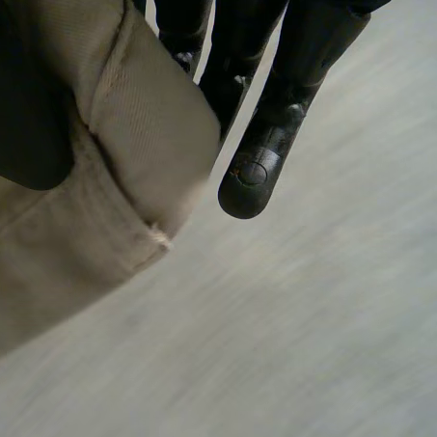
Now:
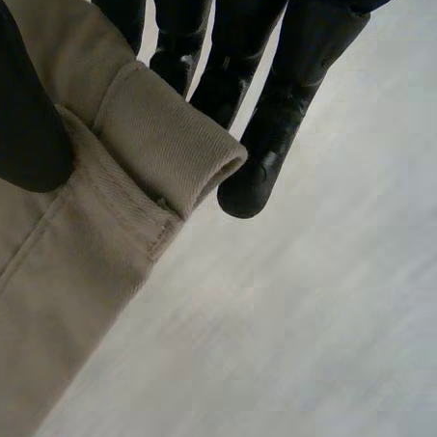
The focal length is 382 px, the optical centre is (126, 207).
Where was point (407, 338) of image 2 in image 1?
[435, 335]
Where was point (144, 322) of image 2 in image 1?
[183, 282]
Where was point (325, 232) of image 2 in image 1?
[372, 223]
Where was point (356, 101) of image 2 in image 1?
[430, 93]
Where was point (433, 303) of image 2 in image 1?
out of view
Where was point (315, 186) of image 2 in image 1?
[371, 175]
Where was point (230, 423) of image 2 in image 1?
[251, 385]
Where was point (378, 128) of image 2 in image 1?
out of view
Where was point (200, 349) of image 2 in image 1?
[233, 315]
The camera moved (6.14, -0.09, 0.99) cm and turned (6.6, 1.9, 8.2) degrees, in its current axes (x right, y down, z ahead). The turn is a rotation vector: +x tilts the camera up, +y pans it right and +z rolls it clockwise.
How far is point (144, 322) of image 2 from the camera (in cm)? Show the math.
In image 1: (183, 282)
Lens distortion: small
Corrected for the turn = (183, 282) rotated by (-6.6, -1.9, -8.2) degrees = (185, 320)
Disparity in x = 185 − 144 = 41 px
Pixels from centre = 185 − 126 = 59 px
Depth = (focal length × move right − pixels from centre × move ahead) ÷ disparity = (382 × 6.14 − 59 × 0.99) ÷ 41 = (2345.48 − 58.41) ÷ 41 = 2287.07 ÷ 41 = 55.8 cm
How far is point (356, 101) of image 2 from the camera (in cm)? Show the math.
In image 1: (430, 93)
Lens distortion: small
Corrected for the turn = (430, 93) rotated by (-6.6, -1.9, -8.2) degrees = (386, 103)
Disparity in x = 386 − 356 = 30 px
Pixels from centre = 386 − 126 = 260 px
Depth = (focal length × move right − pixels from centre × move ahead) ÷ disparity = (382 × 6.14 − 260 × 0.99) ÷ 30 = (2345.48 − 257.4) ÷ 30 = 2088.08 ÷ 30 = 69.6 cm
